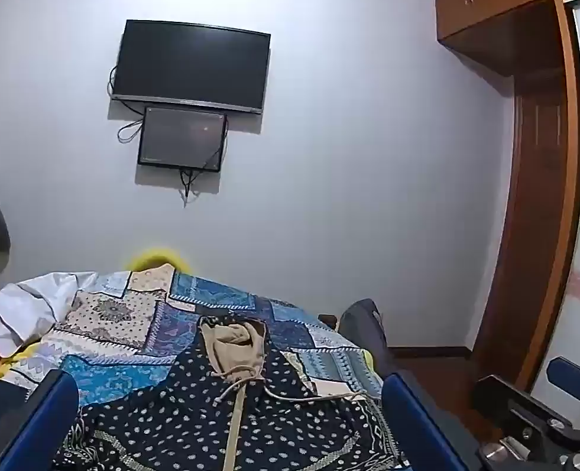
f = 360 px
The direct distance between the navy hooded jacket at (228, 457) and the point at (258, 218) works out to 1.53 m.
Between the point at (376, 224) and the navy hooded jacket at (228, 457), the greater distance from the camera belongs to the point at (376, 224).
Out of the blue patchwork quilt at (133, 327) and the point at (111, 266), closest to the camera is the blue patchwork quilt at (133, 327).
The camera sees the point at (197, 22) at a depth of 1.69 m.
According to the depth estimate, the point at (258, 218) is 1.92 m from the camera.
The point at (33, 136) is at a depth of 1.53 m.
